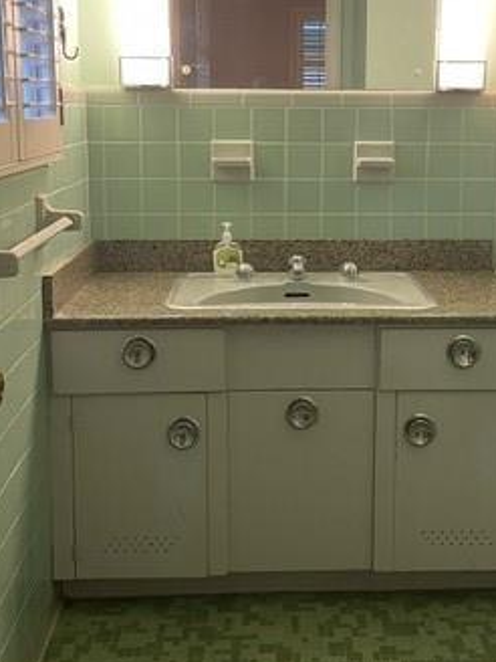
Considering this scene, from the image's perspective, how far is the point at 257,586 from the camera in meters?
2.52

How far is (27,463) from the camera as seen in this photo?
7.10ft

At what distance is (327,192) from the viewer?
2.67 metres

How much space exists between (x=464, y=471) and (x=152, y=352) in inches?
33.3

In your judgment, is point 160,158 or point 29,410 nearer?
point 29,410

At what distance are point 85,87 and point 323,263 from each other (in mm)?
854

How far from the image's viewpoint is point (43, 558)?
2340 mm

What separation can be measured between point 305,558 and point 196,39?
1445mm

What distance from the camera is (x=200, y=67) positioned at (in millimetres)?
2579

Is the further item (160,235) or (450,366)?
(160,235)

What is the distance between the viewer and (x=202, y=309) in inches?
90.2

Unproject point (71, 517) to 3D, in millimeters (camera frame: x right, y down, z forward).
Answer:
(-437, 460, 2392)

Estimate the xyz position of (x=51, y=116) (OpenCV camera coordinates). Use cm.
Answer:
(-44, -48, 204)

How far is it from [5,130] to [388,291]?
3.95 feet

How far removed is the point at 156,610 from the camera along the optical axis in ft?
8.15

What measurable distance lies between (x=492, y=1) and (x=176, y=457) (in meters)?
1.54

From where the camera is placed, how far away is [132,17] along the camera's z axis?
2521mm

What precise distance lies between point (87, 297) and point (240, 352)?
17.5 inches

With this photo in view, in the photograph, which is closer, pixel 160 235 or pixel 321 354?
pixel 321 354

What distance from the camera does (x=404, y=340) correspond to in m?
2.26

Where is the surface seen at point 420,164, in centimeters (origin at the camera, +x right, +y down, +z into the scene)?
(51, -49, 265)
